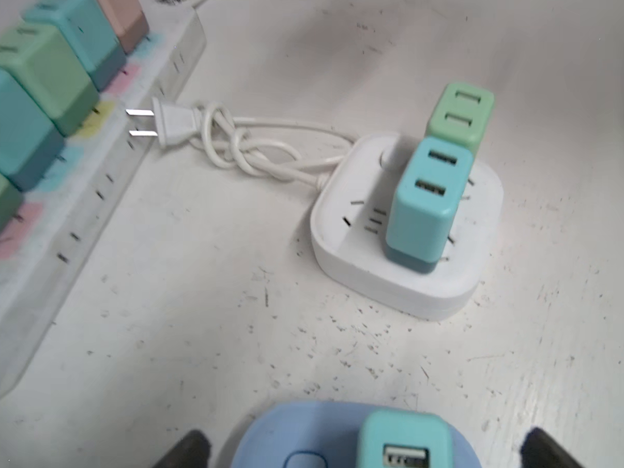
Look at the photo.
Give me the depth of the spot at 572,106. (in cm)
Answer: Somewhere near 26.5 centimeters.
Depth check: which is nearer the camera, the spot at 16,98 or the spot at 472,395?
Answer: The spot at 472,395.
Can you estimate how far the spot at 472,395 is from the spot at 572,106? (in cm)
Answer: The distance is about 24.6 centimeters.
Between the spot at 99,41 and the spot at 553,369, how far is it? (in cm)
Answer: It's about 33.6 centimeters.
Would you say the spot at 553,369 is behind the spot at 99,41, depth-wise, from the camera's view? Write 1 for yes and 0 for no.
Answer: 0
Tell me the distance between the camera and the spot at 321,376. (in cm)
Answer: About 17.5 centimeters from the camera.
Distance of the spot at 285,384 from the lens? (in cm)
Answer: That's 17.6 centimeters.
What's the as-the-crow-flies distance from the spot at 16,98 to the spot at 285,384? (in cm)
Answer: That's roughly 19.9 centimeters.
